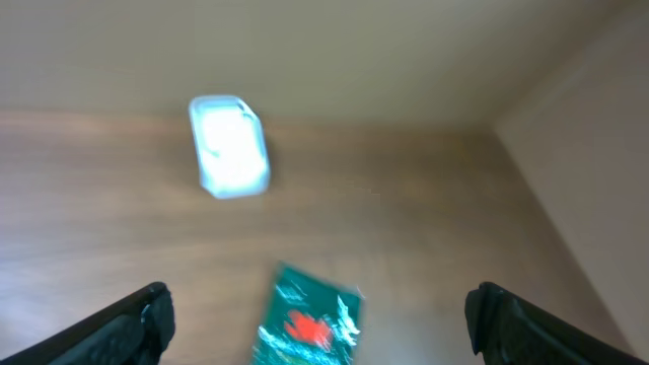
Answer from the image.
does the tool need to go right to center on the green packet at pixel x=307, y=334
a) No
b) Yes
a) No
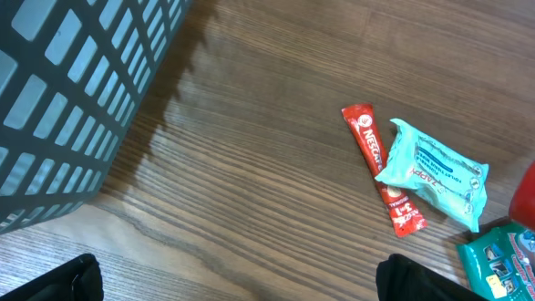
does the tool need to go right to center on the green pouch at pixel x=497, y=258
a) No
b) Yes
b) Yes
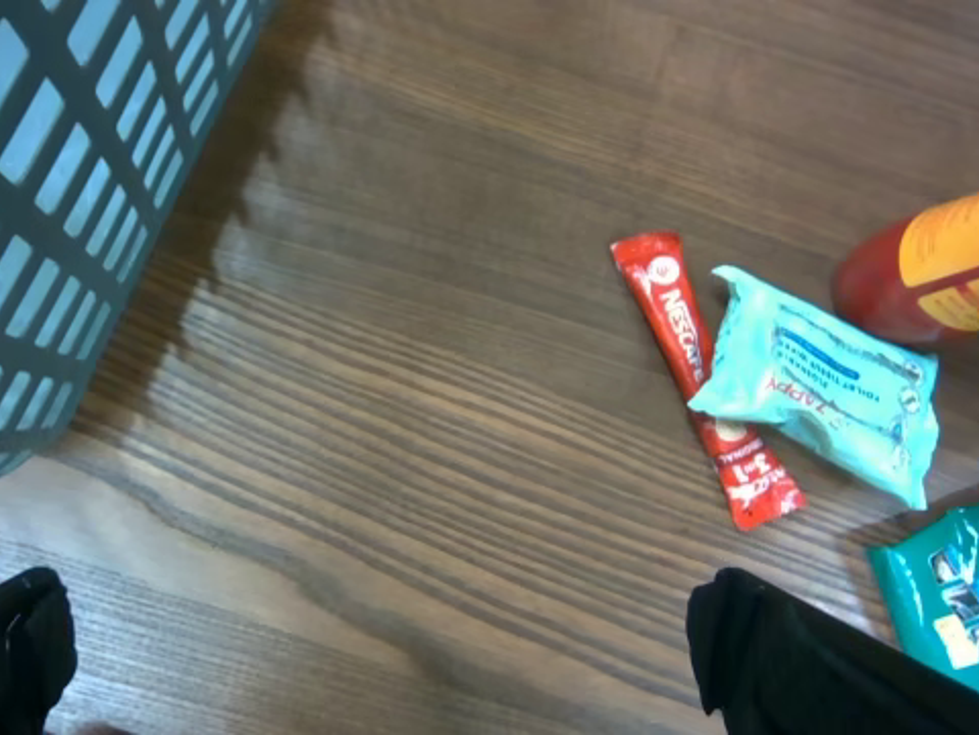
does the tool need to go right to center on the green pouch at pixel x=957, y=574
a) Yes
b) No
a) Yes
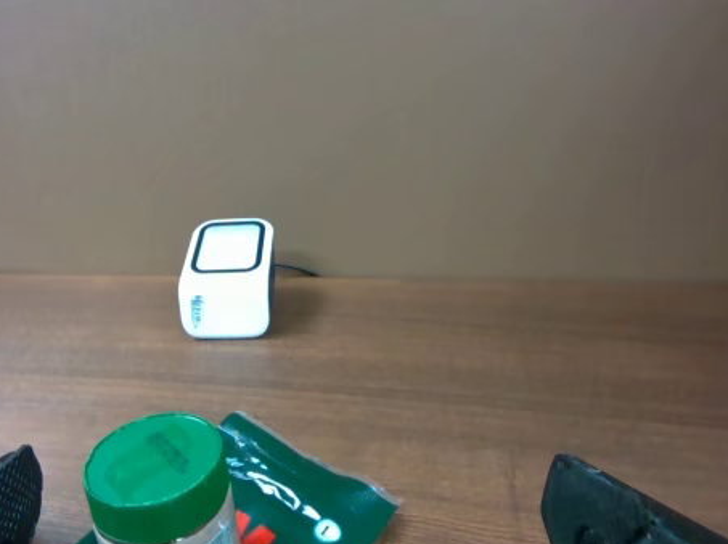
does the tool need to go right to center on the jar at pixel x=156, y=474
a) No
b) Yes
a) No
